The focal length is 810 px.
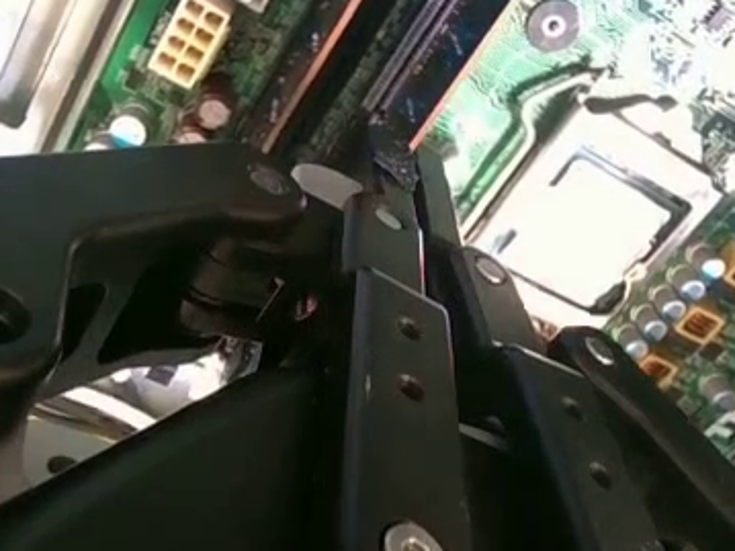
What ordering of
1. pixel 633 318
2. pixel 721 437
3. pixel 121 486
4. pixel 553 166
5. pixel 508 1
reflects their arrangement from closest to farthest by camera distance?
pixel 121 486 < pixel 508 1 < pixel 553 166 < pixel 633 318 < pixel 721 437

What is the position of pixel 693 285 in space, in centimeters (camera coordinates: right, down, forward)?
(8.4, 0.2, 20.9)

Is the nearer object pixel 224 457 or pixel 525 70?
pixel 224 457

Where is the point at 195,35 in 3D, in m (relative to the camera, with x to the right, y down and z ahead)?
(-0.035, -0.049, 0.161)

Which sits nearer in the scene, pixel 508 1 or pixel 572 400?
pixel 572 400

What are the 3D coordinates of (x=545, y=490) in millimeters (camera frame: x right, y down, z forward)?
(18, 21, 83)

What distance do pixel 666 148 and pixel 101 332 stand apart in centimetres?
14.4

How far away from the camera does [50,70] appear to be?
0.186m

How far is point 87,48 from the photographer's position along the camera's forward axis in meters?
0.182

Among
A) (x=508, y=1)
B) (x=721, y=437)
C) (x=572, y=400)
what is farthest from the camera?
(x=721, y=437)

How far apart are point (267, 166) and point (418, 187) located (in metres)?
0.038

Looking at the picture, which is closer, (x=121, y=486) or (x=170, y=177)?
(x=121, y=486)

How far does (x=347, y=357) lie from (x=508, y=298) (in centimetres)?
4.3

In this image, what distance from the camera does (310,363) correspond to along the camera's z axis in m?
0.095

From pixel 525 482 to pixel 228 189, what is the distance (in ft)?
0.168

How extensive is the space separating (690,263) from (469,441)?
138 mm

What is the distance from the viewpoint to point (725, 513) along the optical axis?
94mm

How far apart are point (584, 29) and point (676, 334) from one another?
0.091 metres

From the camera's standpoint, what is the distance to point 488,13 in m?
0.165

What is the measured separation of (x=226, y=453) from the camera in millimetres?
75

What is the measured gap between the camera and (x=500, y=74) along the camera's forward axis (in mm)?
180

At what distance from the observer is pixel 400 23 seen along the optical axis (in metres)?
0.165

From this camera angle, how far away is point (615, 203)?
0.196 meters
